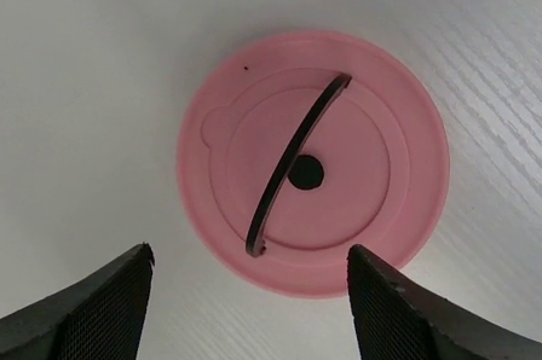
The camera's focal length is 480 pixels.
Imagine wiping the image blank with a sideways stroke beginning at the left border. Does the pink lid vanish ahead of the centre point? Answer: no
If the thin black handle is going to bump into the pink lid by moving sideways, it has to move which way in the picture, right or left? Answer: right
